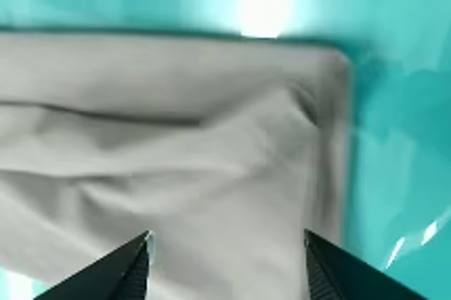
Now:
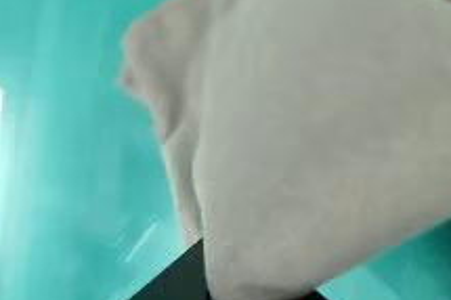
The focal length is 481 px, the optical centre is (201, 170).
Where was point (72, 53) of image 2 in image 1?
out of view
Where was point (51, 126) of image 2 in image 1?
out of view
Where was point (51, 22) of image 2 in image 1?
out of view
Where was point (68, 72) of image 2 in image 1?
out of view
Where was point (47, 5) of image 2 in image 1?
out of view
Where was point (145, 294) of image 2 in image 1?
on the gripper
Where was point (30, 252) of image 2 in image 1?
out of view
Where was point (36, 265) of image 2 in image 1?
out of view
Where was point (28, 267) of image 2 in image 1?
out of view
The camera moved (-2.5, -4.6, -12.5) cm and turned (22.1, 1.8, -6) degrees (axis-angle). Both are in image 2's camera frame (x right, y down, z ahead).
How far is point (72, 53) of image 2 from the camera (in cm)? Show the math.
Match in image 1: out of view, so can't triangulate
Estimated depth: about 36.8 cm
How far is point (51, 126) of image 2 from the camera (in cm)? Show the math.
Match in image 1: out of view, so can't triangulate
Estimated depth: about 38.4 cm
